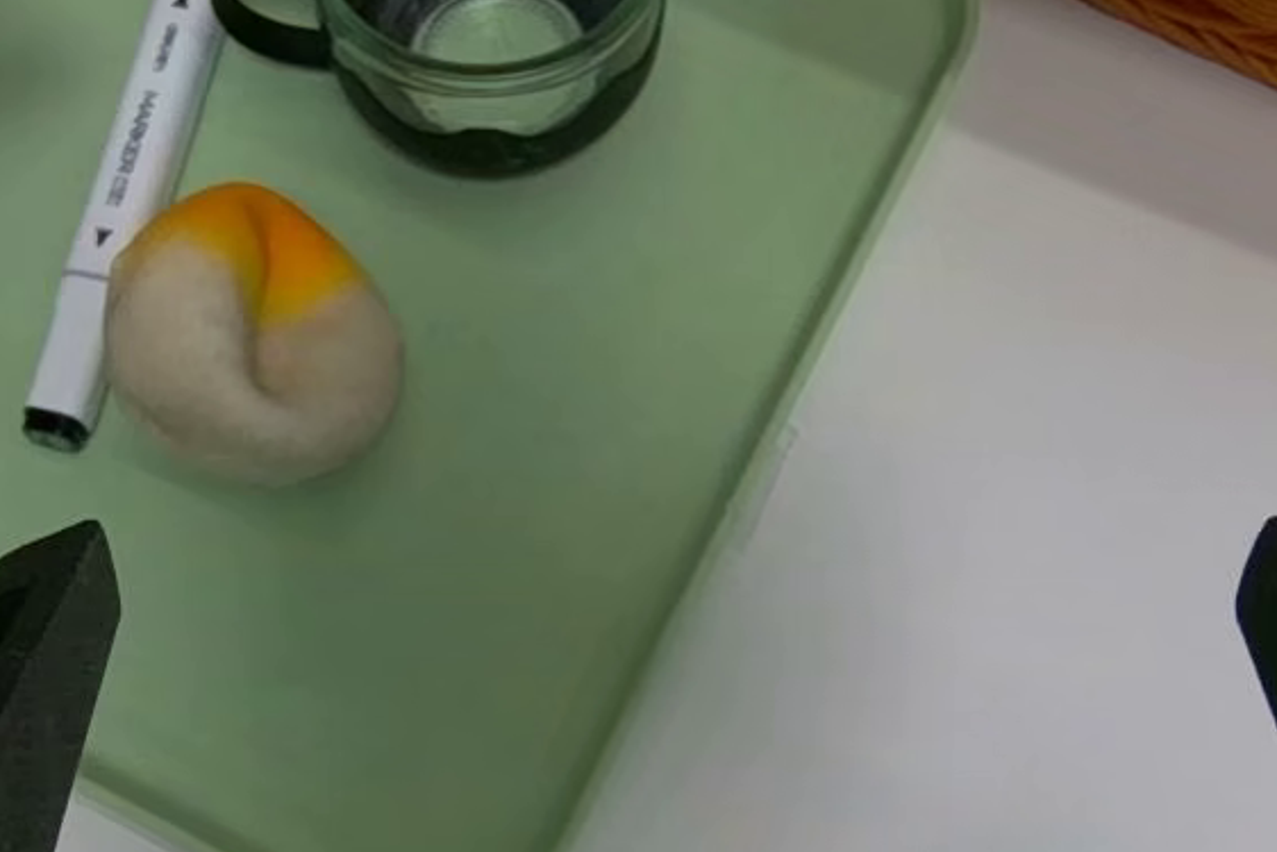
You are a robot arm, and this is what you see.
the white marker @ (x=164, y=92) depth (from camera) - 33.6cm.
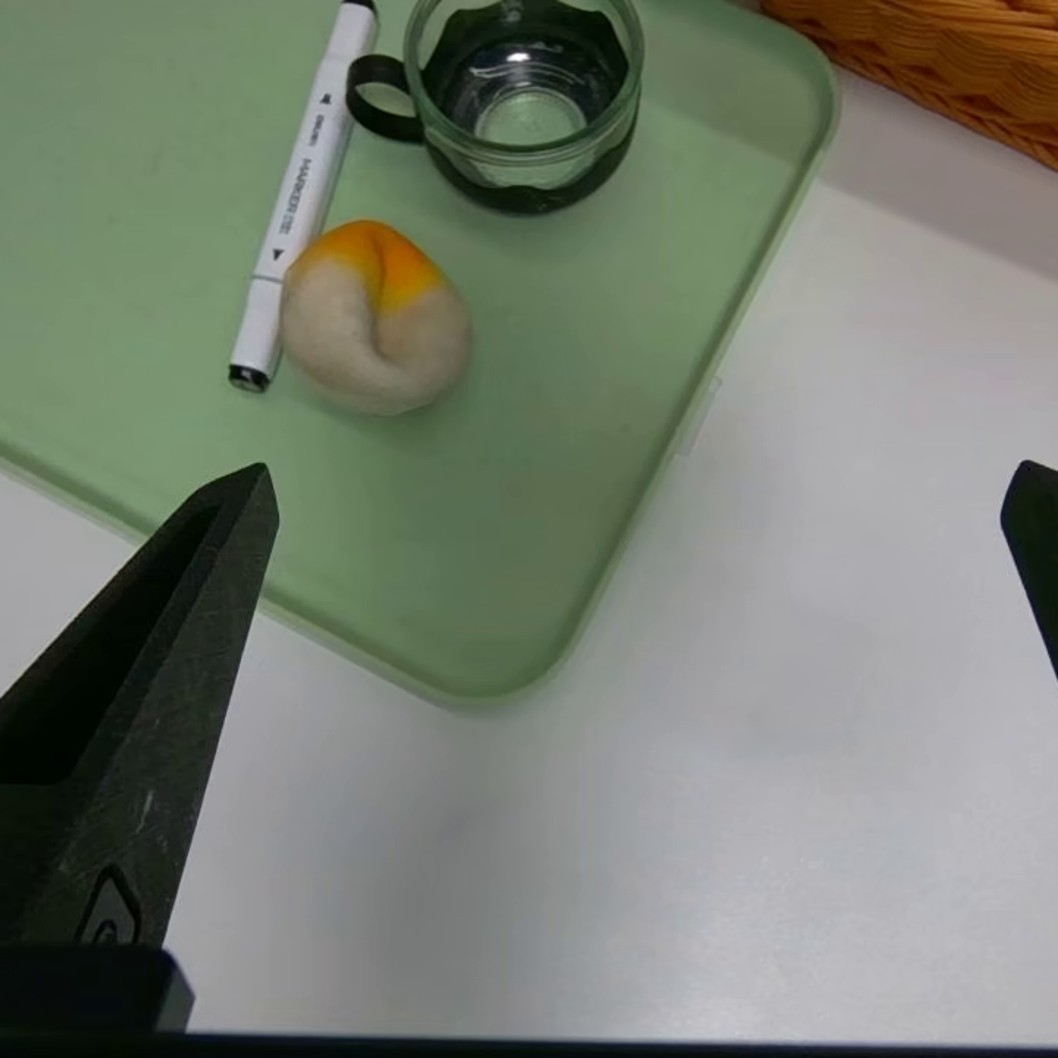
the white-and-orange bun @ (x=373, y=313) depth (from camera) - 29.8cm.
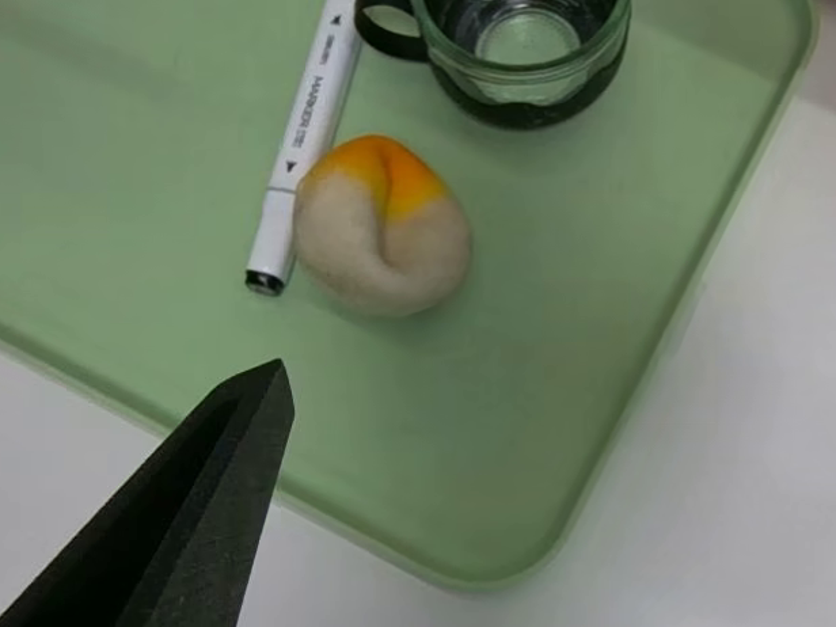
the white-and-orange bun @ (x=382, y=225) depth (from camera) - 29.5cm.
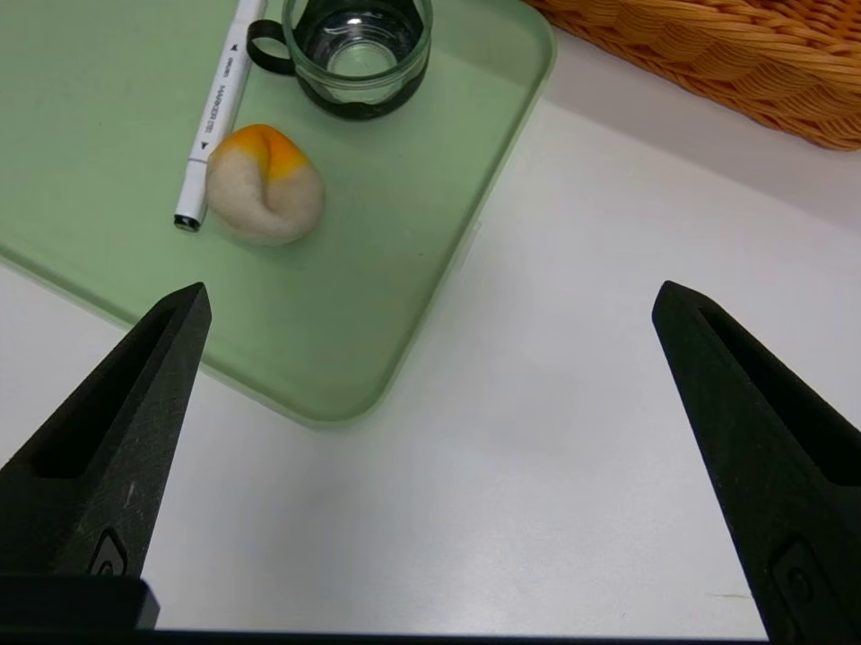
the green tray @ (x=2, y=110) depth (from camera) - 34.4cm.
